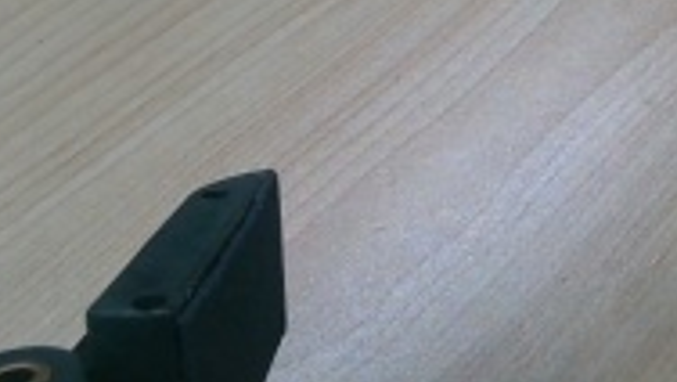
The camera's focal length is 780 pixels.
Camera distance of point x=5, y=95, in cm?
18.0 cm.
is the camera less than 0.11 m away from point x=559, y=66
no
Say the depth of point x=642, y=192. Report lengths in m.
Looks like 0.142 m.
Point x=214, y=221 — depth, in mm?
The camera is 89 mm from point x=214, y=221.
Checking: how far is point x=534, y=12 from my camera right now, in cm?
Estimated at 17.3 cm.
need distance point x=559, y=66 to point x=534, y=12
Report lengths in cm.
Just about 1.8 cm.
